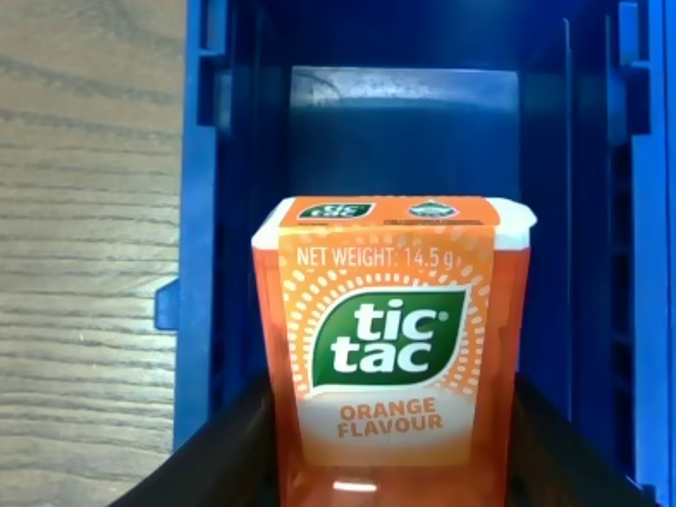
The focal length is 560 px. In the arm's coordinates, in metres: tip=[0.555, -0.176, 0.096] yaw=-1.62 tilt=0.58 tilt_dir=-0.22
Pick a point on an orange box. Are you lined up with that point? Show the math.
Orange box: pixel (398, 339)
Where the gripper would land: (383, 405)
Gap right in the picture ~ 0.001 m
Gap up in the picture ~ 0.014 m
Picture right, in the arm's axes = (cos(yaw), sin(yaw)) = (cos(-1.62), sin(-1.62)) = (-0.049, -0.999)
Picture up, in the arm's axes = (-sin(yaw), cos(yaw)) = (0.999, -0.049)
Move = gap right * picture right + gap up * picture up = 0.001 * (-0.049, -0.999) + 0.014 * (0.999, -0.049) = (0.014, -0.002) m
New position = tip + move = (0.555, -0.176) + (0.014, -0.002) = (0.569, -0.178) m
Length of the move = sqrt(0.014**2 + (-0.002)**2) = 0.014 m
Lined up (within 0.02 m)? 0.014 < 0.02, so yes
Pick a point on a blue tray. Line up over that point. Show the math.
Blue tray: pixel (196, 198)
Where the gripper would land: (383, 405)
Gap right in the picture ~ -0.037 m
Gap up in the picture ~ 0.036 m
Picture right, in the arm's axes = (cos(yaw), sin(yaw)) = (cos(-1.62), sin(-1.62)) = (-0.049, -0.999)
Picture up, in the arm's axes = (-sin(yaw), cos(yaw)) = (0.999, -0.049)
Move = gap right * picture right + gap up * picture up = -0.037 * (-0.049, -0.999) + 0.036 * (0.999, -0.049) = (0.038, 0.035) m
New position = tip + move = (0.555, -0.176) + (0.038, 0.035) = (0.593, -0.141) m
Length of the move = sqrt(0.038**2 + 0.035**2) = 0.052 m
Lined up before the move (within 0.02 m)? 0.052 >= 0.02, so no
